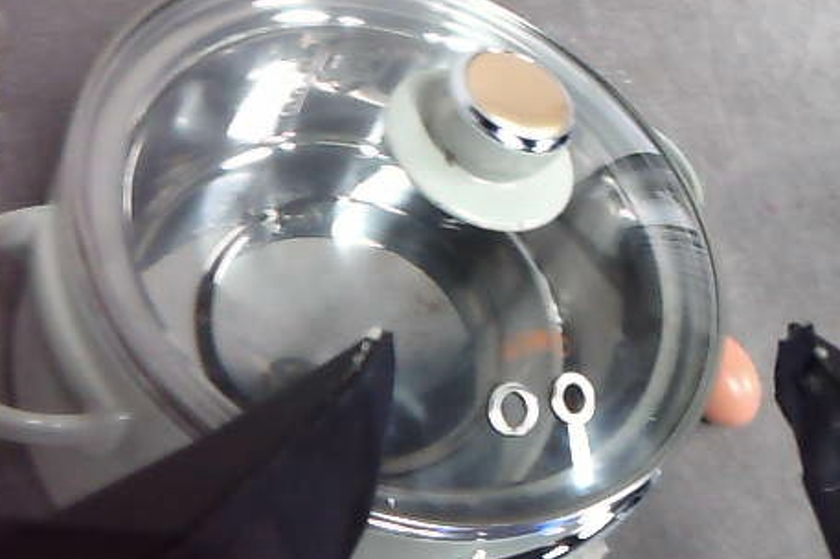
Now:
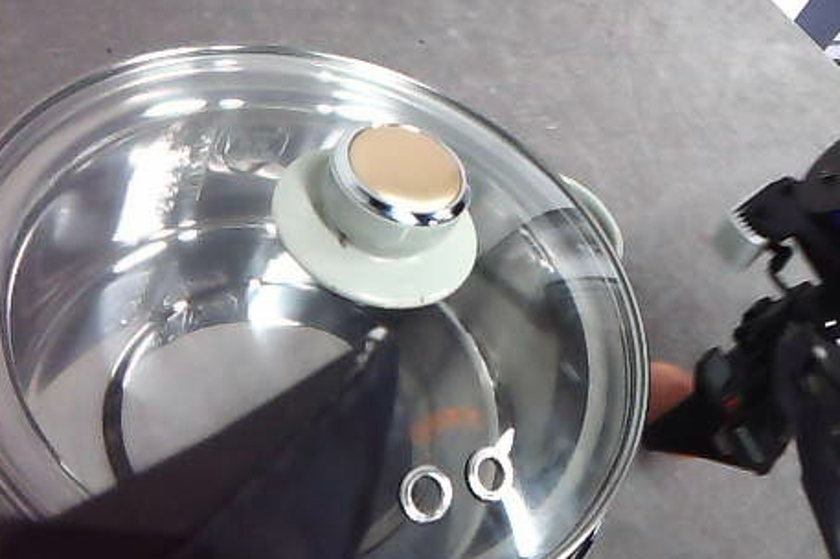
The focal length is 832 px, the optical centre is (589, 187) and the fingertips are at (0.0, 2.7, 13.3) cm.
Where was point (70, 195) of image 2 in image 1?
[198, 86]
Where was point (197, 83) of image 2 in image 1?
out of view
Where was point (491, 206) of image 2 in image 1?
[576, 146]
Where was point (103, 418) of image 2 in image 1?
[197, 304]
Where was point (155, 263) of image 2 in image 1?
[253, 169]
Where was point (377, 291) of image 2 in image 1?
[477, 210]
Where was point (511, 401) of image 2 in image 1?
[581, 339]
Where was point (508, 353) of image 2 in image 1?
[578, 295]
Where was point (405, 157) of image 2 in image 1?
[517, 83]
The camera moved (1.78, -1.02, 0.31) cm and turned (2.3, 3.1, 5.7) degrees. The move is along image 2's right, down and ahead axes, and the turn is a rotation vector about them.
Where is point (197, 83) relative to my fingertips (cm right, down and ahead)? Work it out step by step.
In image 1: out of view, so can't triangulate
Depth ≈ 33.1 cm
Right of the camera = (x - centre x) × depth / focal length = (197 - 589) × 33.1 / 832 = -15.6 cm
Down from the camera = (y - centre y) × depth / focal length = (83 - 187) × 33.1 / 832 = -4.1 cm
Offset = (right, down, depth) - fingertips = (-15.6, -4.1, 33.1) - (0.0, 2.7, 13.3) = (-15.6, -6.8, 19.8) cm
Between the fingers? no
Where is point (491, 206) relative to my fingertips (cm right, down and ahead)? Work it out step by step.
In image 1: (576, 146)
Lens distortion: small
With the camera's turn undone = (576, 146) rotated by (-2.3, -3.1, -5.7) degrees = (529, 183)
Shift in x = 529 - 491 = 38 px
Pixels from centre = 529 - 589 = -60 px
Depth = (focal length × move right - pixels from centre × move ahead) / shift = (832 × 1.78 - (-60) × 0.31) / 38 = (1480.96 - (-18.6)) / 38 = 1499.56 / 38 = 39.5 cm
Right of the camera = (x - centre x) × depth / focal length = (491 - 589) × 39.5 / 832 = -4.7 cm
Down from the camera = (y - centre y) × depth / focal length = (206 - 187) × 39.5 / 832 = 0.9 cm
Offset = (right, down, depth) - fingertips = (-4.7, 0.9, 39.5) - (0.0, 2.7, 13.3) = (-4.7, -1.8, 26.2) cm
Between the fingers? no
